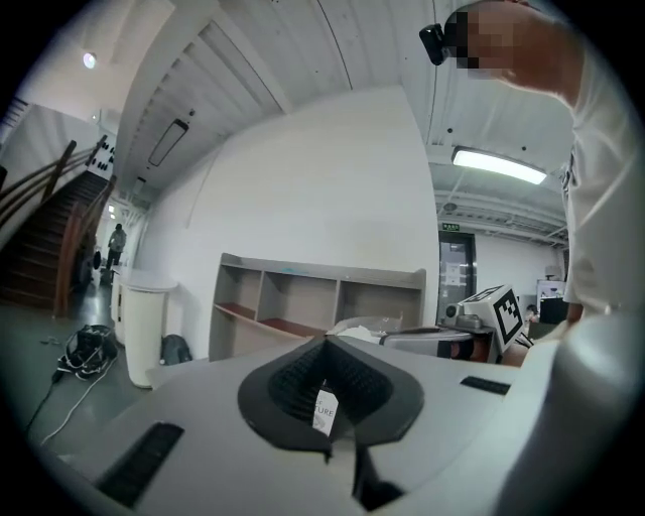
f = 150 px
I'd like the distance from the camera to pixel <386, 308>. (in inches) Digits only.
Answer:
20.6
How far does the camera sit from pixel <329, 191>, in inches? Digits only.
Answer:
28.5
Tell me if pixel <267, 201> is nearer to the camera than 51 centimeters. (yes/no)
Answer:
no
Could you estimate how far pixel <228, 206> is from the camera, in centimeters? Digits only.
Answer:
102.6
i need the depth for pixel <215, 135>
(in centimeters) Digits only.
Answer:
146.9
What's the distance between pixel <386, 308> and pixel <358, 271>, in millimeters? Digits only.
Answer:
176
